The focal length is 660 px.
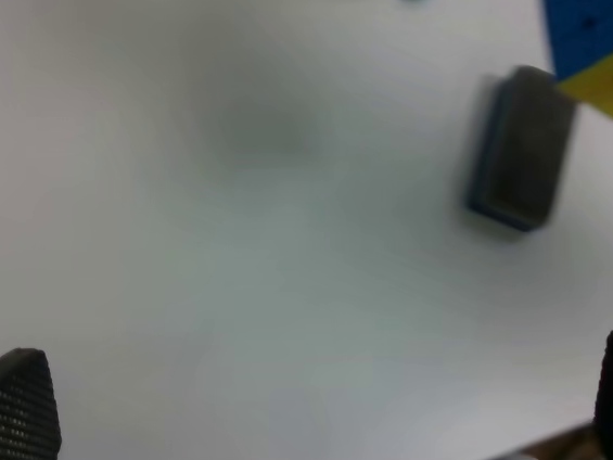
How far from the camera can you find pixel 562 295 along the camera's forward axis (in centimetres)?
45.5

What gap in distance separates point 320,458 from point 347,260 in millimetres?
116

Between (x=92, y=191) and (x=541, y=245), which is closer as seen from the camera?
(x=92, y=191)

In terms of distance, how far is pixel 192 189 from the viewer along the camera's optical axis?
1.277ft

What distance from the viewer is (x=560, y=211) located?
0.471 metres

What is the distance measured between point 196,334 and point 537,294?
0.231 metres

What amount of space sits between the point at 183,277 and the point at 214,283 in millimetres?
18

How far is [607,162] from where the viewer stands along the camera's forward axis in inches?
19.46

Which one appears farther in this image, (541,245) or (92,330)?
(541,245)

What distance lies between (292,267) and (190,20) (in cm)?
16.7

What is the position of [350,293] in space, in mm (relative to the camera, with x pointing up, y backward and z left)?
(-39, -405, -27)

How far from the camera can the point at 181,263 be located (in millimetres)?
377

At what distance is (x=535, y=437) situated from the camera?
1.397 feet

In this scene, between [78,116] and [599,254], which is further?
[599,254]

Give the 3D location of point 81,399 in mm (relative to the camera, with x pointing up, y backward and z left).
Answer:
(-88, -344, 116)

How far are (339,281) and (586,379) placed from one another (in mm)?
186

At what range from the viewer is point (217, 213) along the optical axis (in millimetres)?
390

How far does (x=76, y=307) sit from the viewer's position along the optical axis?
353 mm

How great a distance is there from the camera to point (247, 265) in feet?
1.274

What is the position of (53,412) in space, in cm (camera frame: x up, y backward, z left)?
(-3.3, -12.1, 4.6)

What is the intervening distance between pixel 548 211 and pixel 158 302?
0.863ft
